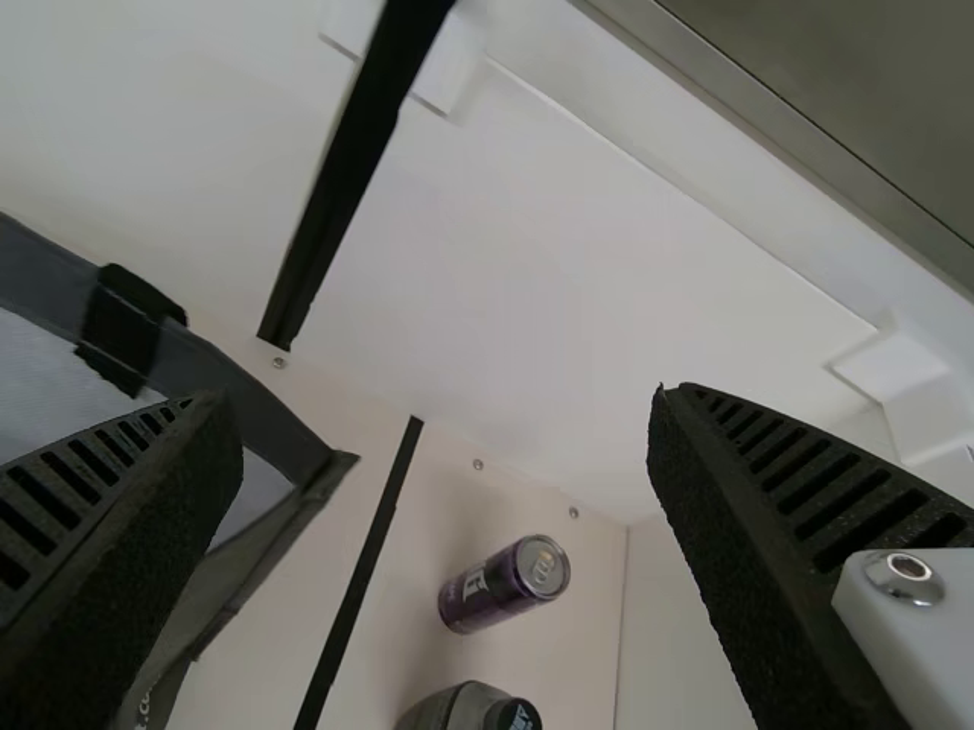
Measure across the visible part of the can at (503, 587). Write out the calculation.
True size ≈ 5.3 cm
Edges: (489, 558), (517, 614)
Size in pixels = √((517 − 489)² + (614 − 558)²) = 63 px
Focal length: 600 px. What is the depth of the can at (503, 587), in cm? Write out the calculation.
Depth = focal length × true size ÷ size in pixels = 600 × 5.3 ÷ 63 = 50.5 cm
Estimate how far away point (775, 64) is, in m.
0.506
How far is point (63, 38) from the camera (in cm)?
44.5
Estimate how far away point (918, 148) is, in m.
0.525
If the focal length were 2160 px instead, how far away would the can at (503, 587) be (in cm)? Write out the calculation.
Depth = focal length × true size ÷ size in pixels = 2160 × 5.3 ÷ 63 = 181.7 cm
